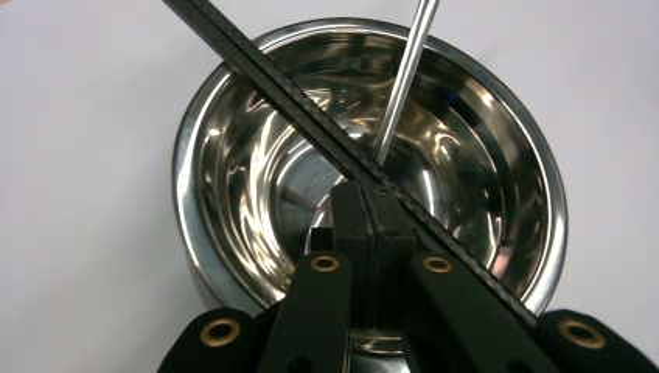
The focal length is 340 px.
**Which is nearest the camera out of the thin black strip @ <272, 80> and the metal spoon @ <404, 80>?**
thin black strip

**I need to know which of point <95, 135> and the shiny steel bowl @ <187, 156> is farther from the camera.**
point <95, 135>

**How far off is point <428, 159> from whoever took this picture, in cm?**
16.0

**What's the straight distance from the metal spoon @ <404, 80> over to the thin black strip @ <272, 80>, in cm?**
6.8

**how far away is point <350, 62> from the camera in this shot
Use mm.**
151

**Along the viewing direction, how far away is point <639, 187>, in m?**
0.197

